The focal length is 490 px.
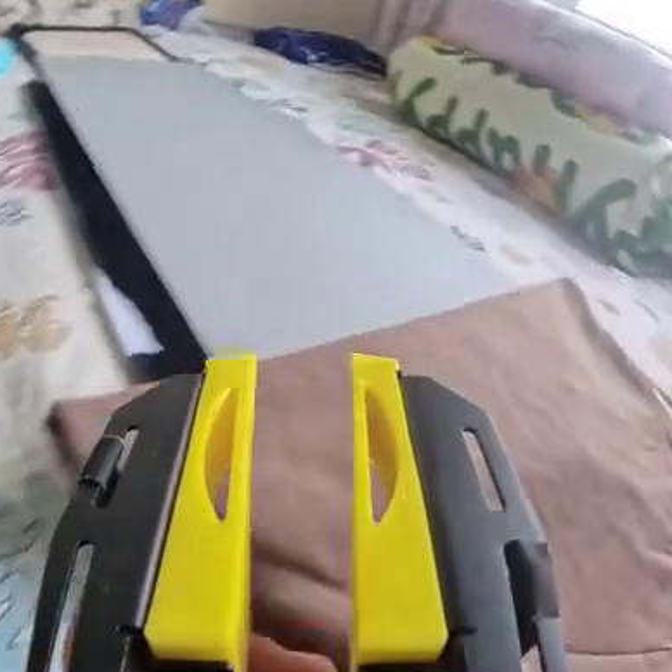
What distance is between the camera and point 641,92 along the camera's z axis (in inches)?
45.37

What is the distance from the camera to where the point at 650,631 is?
333 millimetres

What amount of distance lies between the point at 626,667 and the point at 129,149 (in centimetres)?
90.7

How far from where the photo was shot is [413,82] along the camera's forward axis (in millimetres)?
1591

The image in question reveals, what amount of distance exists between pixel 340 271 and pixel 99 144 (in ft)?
1.515

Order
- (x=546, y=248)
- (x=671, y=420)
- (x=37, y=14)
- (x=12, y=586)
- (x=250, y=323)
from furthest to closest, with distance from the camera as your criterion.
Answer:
(x=37, y=14), (x=546, y=248), (x=671, y=420), (x=250, y=323), (x=12, y=586)

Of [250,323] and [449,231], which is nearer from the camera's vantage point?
[250,323]

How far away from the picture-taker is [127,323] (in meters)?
0.421

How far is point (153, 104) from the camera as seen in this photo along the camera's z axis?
936mm

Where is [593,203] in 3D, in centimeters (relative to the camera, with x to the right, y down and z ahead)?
(69.5, -35.6, 118.8)

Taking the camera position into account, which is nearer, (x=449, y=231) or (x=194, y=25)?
(x=449, y=231)

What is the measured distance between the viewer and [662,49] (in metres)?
1.680

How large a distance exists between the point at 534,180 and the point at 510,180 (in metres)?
0.107

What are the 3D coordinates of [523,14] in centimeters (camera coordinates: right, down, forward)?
(66.8, -111.2, 141.6)

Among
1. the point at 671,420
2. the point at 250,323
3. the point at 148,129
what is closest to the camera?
the point at 250,323

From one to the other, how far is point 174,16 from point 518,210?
1775mm

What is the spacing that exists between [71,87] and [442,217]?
2.806ft

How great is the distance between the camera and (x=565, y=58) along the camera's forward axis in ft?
4.260

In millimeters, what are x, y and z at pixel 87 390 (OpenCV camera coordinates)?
(-199, 43, 356)

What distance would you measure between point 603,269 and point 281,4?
84.08 inches

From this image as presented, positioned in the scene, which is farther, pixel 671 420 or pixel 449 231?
pixel 449 231

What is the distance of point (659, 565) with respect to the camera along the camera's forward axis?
1.292 ft

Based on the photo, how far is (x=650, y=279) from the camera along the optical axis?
1.263m
